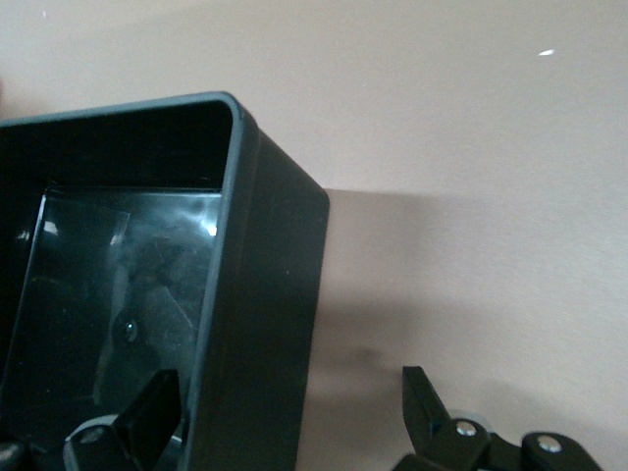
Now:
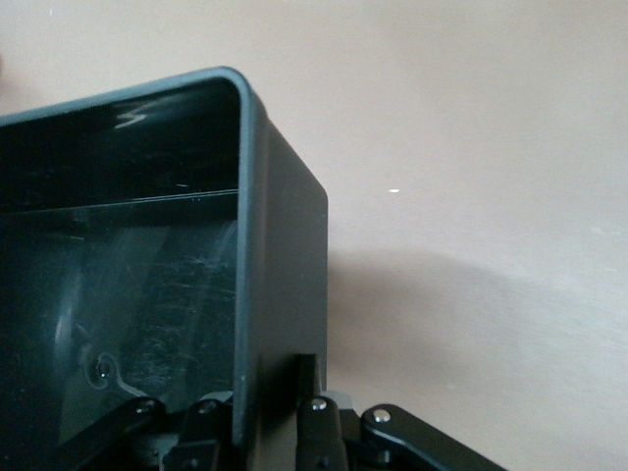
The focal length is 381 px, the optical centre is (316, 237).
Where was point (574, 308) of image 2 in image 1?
out of view
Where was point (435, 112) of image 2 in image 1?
out of view
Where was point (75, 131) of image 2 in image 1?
moved
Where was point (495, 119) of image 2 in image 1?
out of view
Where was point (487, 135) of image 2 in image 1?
out of view
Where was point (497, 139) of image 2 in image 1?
out of view
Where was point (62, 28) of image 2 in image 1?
[55, 23]
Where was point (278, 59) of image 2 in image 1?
out of view
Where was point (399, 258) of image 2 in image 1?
[586, 149]
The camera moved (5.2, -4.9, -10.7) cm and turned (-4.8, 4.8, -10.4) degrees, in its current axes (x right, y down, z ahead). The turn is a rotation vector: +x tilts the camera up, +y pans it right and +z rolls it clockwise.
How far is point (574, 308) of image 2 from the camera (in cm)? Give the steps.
Same point in image 1: out of view, so can't triangulate
Estimated depth ≈ 24.4 cm
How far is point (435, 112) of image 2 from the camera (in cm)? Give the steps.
Same point in image 1: out of view, so can't triangulate
Estimated depth ≈ 29.3 cm
